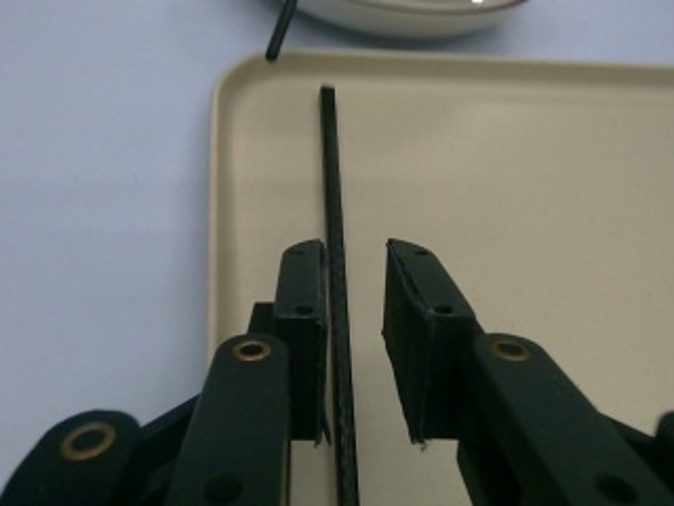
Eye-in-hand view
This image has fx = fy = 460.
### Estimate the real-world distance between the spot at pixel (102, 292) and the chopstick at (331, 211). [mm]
79 mm

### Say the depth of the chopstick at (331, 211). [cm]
16.1 cm

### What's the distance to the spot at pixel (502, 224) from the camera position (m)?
0.175 m

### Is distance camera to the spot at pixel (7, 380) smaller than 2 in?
no

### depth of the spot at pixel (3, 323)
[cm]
12.4 cm

